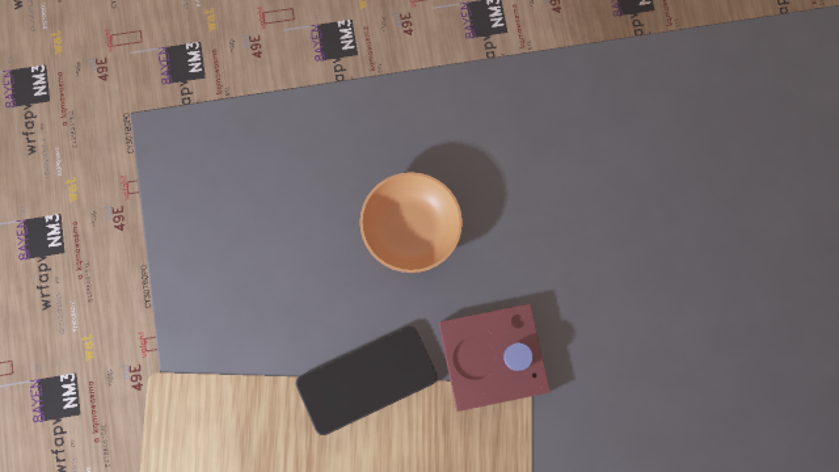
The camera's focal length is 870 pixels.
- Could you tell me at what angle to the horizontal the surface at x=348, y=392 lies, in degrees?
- 0°.
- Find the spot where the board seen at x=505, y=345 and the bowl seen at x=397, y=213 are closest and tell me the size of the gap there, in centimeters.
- 6 centimetres.
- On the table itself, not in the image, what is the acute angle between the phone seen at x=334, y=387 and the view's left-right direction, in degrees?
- 25°.
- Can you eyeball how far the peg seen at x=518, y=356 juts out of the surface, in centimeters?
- 1 centimetre.
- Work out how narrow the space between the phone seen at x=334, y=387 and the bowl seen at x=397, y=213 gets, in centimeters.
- 6 centimetres.
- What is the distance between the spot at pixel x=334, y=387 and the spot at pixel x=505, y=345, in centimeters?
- 19 centimetres.
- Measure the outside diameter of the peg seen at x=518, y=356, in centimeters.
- 3 centimetres.
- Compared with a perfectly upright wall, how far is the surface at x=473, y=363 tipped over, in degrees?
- 90°.
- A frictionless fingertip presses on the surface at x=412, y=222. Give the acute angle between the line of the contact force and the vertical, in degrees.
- 0°.
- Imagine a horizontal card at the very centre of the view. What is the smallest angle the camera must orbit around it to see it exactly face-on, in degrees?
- 11°.
